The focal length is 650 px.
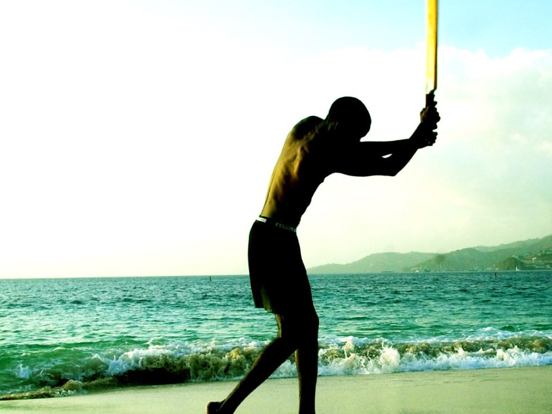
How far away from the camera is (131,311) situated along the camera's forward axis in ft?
86.3

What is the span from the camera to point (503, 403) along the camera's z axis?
5173 millimetres

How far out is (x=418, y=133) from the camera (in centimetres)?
332

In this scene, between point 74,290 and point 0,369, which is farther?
point 74,290

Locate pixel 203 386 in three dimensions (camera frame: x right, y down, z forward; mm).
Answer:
(-839, 2072, 7483)

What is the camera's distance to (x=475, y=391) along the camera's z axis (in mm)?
5941

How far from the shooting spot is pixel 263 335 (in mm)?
14837

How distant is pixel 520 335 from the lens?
1128 cm

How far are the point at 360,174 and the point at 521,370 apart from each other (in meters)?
5.52

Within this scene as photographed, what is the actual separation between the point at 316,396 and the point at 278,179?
3028 millimetres

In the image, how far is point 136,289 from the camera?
55132 mm

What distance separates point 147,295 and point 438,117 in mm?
39091

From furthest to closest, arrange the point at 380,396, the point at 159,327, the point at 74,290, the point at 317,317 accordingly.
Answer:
the point at 74,290, the point at 159,327, the point at 380,396, the point at 317,317

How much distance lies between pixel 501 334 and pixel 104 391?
776 centimetres

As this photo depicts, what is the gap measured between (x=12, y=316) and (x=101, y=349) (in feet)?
43.0

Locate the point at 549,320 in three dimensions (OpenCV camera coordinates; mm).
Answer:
(8672, 3593, 20015)

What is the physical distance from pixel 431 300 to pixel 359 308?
6.46 m

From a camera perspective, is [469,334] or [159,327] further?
[159,327]

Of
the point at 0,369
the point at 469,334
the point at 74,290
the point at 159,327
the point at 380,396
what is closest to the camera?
the point at 380,396

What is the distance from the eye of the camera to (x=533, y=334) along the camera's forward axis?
39.5 feet

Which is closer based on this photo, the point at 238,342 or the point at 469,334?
the point at 238,342

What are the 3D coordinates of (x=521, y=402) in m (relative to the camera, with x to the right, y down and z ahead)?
(2.01, 1.61, 5.18)

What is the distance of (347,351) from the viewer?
30.7 ft
